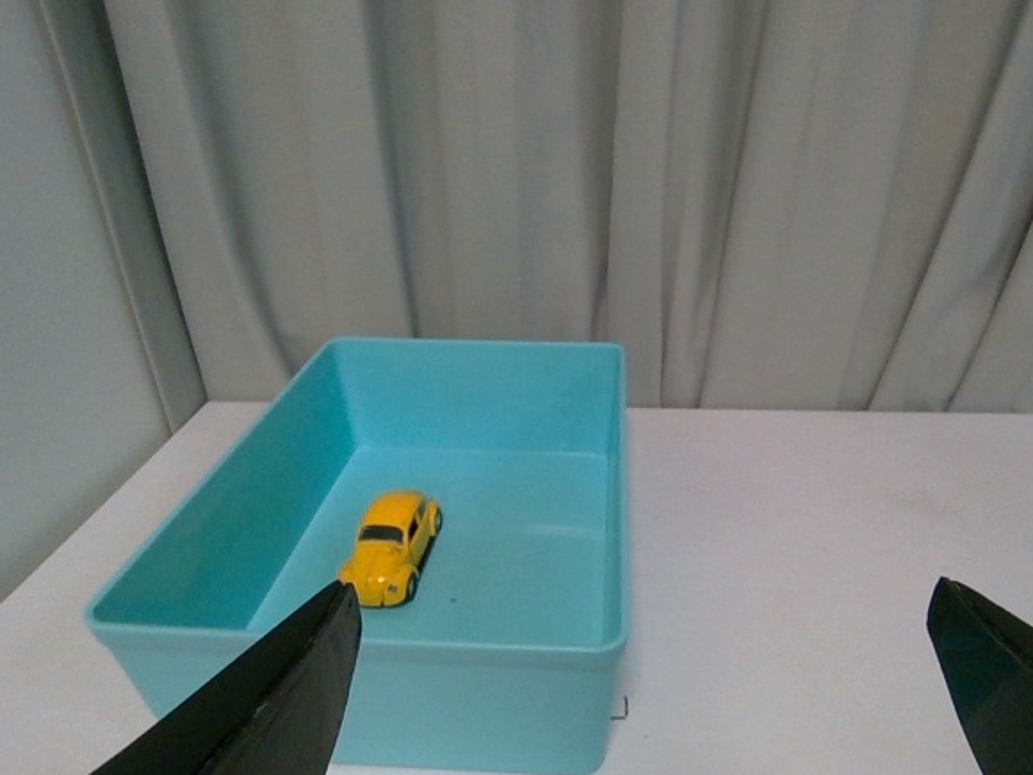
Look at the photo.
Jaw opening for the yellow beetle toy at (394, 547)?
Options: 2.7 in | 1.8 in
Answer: 1.8 in
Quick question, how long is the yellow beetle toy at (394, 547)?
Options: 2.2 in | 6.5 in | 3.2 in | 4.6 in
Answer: 3.2 in
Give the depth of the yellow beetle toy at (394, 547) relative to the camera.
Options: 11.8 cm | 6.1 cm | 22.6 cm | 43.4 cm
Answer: 43.4 cm
